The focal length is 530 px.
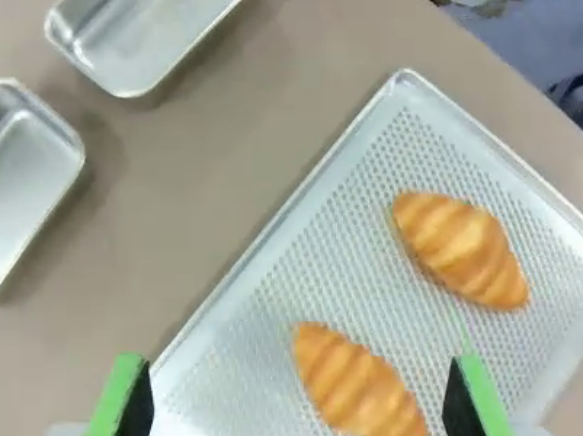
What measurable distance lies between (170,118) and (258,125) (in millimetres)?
77

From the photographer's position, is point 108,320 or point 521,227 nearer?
point 108,320

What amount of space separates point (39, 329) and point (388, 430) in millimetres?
305

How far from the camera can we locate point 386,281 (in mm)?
444

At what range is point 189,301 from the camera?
43.1cm

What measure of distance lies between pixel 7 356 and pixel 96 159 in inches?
7.69

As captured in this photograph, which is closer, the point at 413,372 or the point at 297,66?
the point at 413,372

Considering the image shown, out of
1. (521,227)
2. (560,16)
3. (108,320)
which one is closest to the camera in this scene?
(108,320)

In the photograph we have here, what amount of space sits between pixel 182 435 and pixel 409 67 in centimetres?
38.7

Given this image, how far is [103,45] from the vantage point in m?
0.451

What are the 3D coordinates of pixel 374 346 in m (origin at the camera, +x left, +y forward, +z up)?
(-0.070, 0.435, -0.109)

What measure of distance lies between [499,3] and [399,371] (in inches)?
56.59

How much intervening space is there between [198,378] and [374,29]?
35.3 centimetres

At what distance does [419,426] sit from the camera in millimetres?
396

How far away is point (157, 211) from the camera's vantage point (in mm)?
439

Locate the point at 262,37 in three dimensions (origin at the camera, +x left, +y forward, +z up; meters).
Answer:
(0.027, 0.465, 0.166)

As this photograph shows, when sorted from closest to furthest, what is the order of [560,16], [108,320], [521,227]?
[108,320] < [521,227] < [560,16]

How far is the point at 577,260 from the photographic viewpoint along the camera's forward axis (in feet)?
1.505

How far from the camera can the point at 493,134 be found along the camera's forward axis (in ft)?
1.530

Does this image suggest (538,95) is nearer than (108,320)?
No

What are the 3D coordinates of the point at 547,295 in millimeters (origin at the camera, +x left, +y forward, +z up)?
(-240, 452, -73)

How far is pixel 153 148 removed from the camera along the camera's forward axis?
445 millimetres

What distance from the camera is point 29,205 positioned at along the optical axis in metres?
0.426
